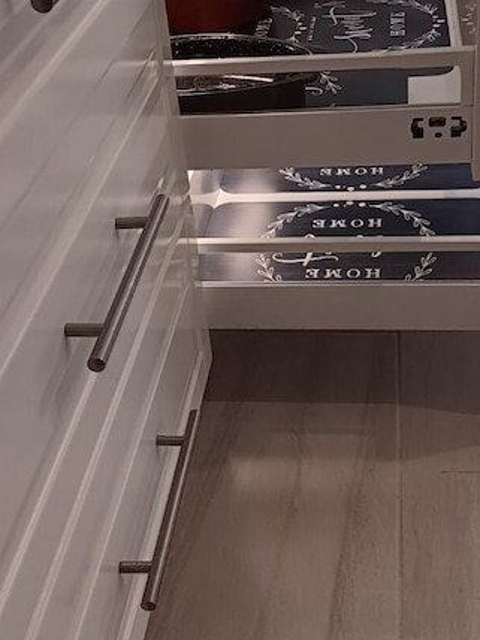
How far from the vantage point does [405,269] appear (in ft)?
4.62

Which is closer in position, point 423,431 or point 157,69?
point 157,69

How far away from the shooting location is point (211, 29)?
62.7 inches

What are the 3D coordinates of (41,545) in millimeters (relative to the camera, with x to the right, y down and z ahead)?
(-136, 153, 711)

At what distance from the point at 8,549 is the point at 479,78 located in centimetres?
80

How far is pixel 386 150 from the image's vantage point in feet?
4.00

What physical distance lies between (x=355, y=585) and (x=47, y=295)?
660mm

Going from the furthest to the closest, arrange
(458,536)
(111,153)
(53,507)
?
(458,536) > (111,153) > (53,507)

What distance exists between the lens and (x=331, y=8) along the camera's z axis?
5.32 feet

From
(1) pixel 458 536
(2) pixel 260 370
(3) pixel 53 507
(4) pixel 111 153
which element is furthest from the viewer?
(2) pixel 260 370

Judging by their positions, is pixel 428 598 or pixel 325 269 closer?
pixel 428 598

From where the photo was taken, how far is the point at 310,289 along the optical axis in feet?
4.40

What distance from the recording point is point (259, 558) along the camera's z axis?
1256 millimetres

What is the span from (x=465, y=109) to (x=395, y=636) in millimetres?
602

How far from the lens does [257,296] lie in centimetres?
134

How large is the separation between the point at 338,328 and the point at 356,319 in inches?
1.1

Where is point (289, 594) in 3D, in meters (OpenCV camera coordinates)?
(0.06, 0.32, 1.21)

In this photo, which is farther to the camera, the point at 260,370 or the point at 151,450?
the point at 260,370

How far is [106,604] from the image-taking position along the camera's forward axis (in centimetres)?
89

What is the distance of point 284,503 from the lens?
4.36 ft

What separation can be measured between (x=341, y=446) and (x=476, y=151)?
443mm

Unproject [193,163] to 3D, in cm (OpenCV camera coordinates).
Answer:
(-6, -19, 125)

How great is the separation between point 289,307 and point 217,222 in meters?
0.27
